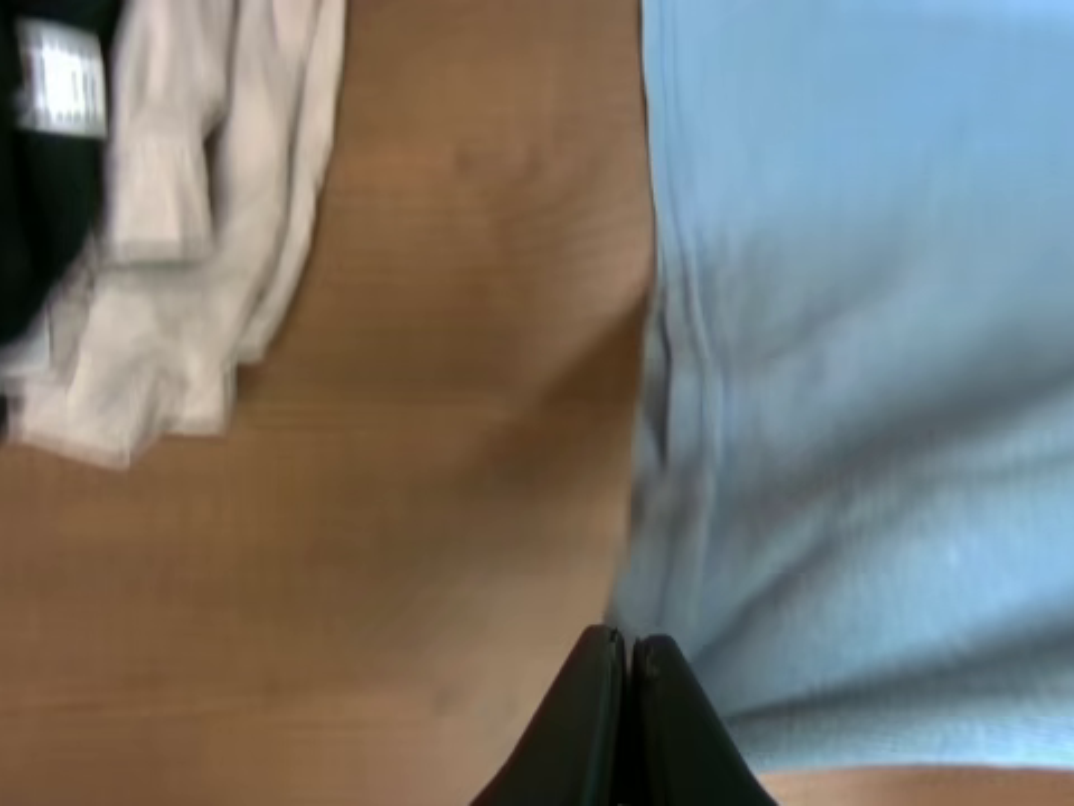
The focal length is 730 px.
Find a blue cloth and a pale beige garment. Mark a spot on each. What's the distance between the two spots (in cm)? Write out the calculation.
Blue cloth: pixel (985, 556), depth: about 37.1 cm
Pale beige garment: pixel (186, 314), depth: about 29.4 cm
Gap in the image plane: about 38.0 cm
Depth gap = 37.1 - 29.4 = 7.7 cm
Distance = sqrt(gap in the image plane^2 + depth gap^2) = sqrt(38.0^2 + 7.7^2) = 38.8 cm
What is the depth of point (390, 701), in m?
0.39
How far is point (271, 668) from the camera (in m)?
0.39
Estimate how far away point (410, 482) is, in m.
0.38
